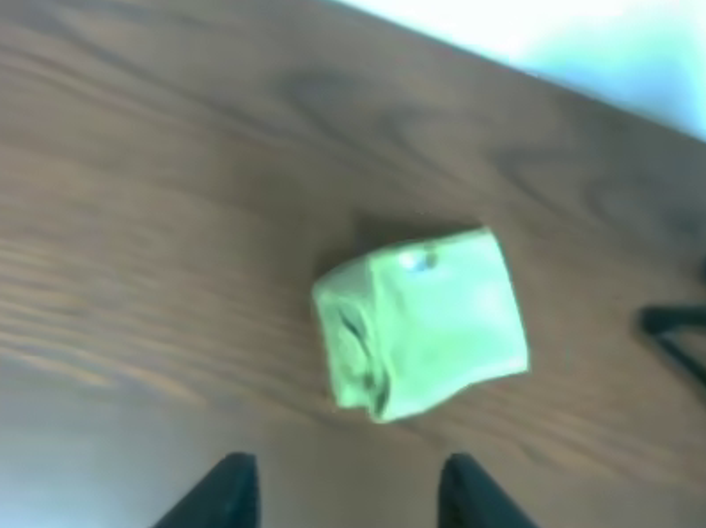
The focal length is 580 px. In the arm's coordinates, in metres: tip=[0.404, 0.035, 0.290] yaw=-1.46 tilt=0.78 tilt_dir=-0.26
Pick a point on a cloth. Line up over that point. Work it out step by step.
Cloth: pixel (415, 305)
Going straight down, the gripper lands at: (183, 442)
Gap right in the image ≈ 0.144 m
Gap up in the image ≈ 0.092 m
Image right, in the arm's axes = (cos(yaw), sin(yaw)) = (cos(-1.46), sin(-1.46)) = (0.111, -0.994)
Image up, in the arm's axes = (-sin(yaw), cos(yaw)) = (0.994, 0.111)
Move = gap right × image right + gap up × image up = 0.144 × (0.111, -0.994) + 0.092 × (0.994, 0.111) = (0.107, -0.133) m
Target = tip + move = (0.404, 0.035) + (0.107, -0.133) = (0.511, -0.098) m
Length of the move = √(0.107² + (-0.133)²) = 0.171 m
Already lined up (within 0.02 m)? 0.171 ≥ 0.02, so no
